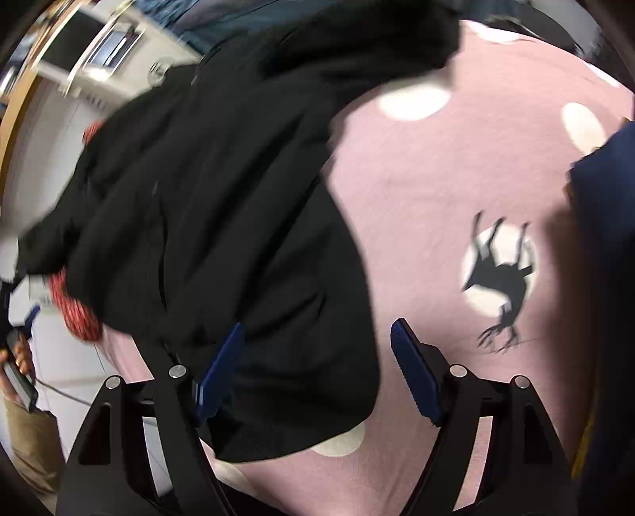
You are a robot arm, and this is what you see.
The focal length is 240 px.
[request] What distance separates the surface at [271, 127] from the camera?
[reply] 7.9 inches
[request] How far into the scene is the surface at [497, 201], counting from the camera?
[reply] 5.6 inches
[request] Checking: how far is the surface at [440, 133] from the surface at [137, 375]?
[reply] 20.3 inches
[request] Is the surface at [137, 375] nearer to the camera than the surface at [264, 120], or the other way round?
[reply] the surface at [264, 120]
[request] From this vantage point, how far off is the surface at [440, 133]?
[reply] 6.4 inches
